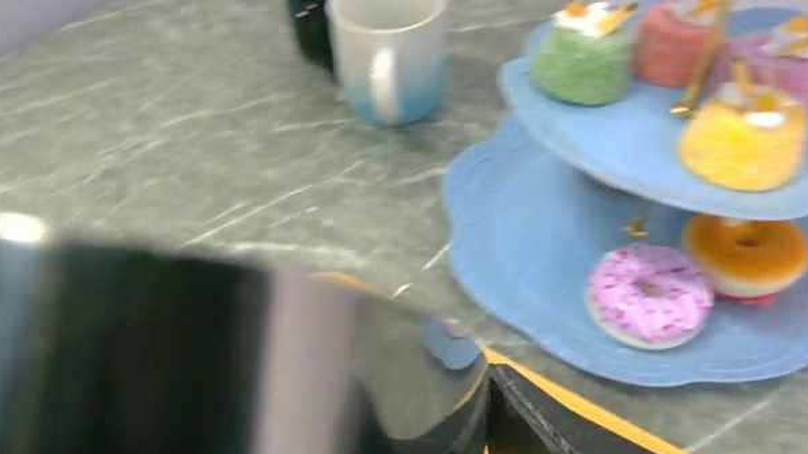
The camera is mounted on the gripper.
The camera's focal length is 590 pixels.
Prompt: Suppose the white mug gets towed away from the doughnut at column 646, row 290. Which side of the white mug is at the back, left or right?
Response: Right.

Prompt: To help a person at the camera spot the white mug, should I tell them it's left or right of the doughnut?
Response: Left.

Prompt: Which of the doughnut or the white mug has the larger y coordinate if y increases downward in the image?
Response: The doughnut.

